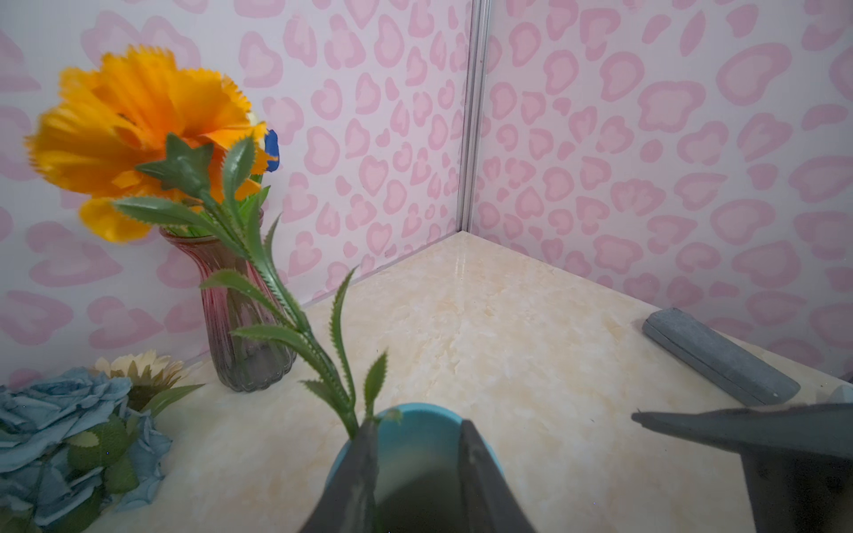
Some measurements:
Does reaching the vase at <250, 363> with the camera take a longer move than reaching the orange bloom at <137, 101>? Yes.
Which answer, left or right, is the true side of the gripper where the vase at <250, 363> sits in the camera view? Left.
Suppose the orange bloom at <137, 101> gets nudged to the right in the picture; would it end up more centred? Yes.
